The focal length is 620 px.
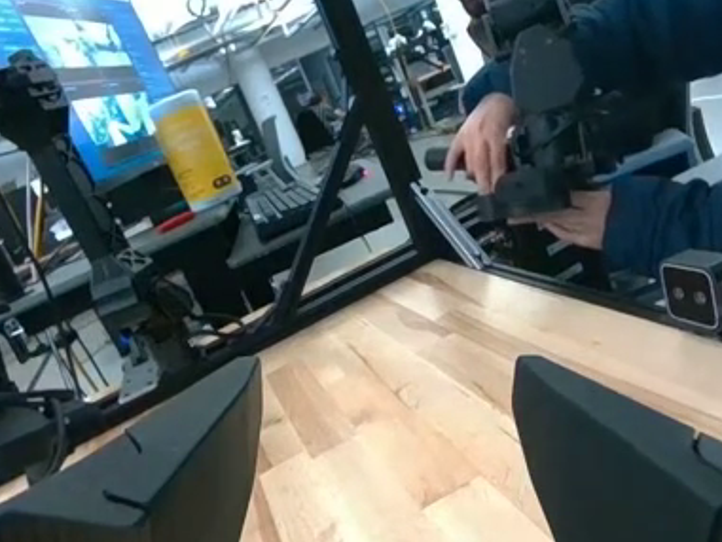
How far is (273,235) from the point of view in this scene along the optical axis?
1092mm

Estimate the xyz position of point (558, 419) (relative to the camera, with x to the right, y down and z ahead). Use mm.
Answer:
(28, 22, 90)

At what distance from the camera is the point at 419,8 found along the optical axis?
412.3cm

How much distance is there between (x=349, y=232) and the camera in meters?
1.099

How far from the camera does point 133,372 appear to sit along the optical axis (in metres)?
0.800

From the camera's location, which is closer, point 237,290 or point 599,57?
point 599,57

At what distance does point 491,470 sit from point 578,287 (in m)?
0.248

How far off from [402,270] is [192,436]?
0.757m

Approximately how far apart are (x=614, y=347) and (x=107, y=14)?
1.307 metres

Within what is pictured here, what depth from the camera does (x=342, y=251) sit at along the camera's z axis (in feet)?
3.521

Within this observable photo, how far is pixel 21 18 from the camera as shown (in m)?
1.018

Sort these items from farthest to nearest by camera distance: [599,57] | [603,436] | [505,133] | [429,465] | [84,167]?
[84,167] > [599,57] > [505,133] > [429,465] > [603,436]

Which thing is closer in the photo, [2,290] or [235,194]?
[2,290]

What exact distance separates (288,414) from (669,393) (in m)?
0.326

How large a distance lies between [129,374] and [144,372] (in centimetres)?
2.6

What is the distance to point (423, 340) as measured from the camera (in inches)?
24.17

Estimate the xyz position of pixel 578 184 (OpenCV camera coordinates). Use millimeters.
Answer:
(172, -68, 495)

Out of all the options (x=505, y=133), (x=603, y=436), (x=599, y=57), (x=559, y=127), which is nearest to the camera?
(x=603, y=436)

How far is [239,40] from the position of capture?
164.78 inches

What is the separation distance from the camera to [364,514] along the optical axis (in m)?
0.398

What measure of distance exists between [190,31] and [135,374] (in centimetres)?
388.9

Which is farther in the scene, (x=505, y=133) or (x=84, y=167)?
(x=84, y=167)

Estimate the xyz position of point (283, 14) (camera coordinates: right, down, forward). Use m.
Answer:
(-0.540, -1.765, 4.193)
